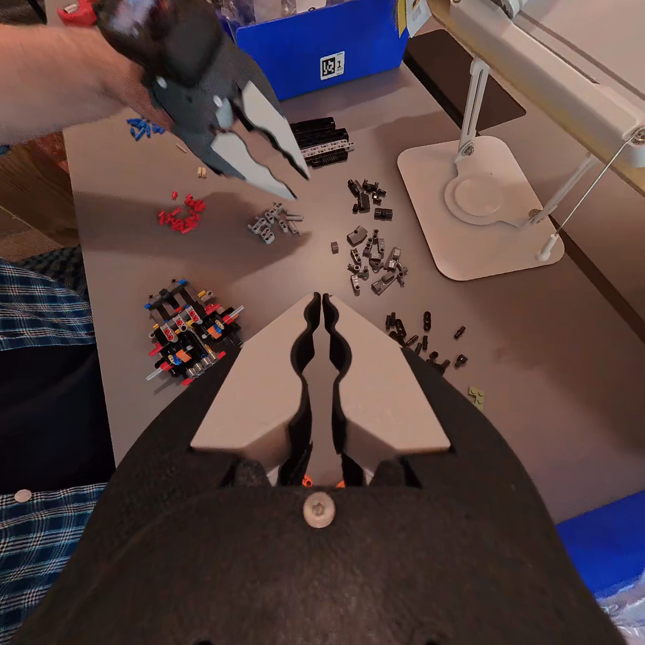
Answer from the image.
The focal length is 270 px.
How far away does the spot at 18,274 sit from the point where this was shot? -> approximately 323 mm
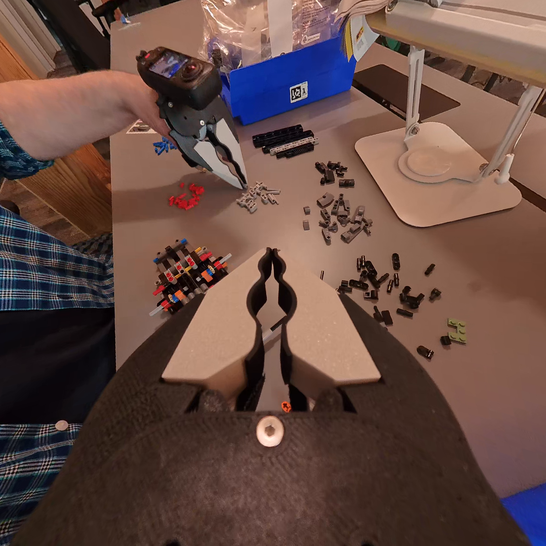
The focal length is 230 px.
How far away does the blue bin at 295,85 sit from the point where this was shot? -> approximately 478 mm
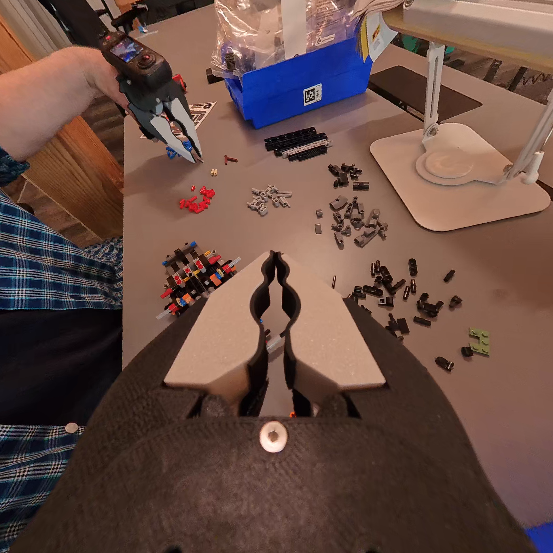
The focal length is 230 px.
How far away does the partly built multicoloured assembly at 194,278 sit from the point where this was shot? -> approximately 287 mm
